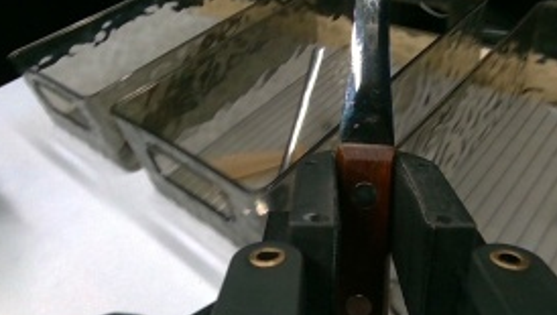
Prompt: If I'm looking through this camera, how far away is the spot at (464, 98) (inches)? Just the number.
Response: 10.4

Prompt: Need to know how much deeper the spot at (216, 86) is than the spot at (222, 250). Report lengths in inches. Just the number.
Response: 2.9

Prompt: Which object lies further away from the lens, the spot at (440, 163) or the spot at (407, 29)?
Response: spot at (407, 29)

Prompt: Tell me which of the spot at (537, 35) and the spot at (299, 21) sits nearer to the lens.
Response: spot at (537, 35)

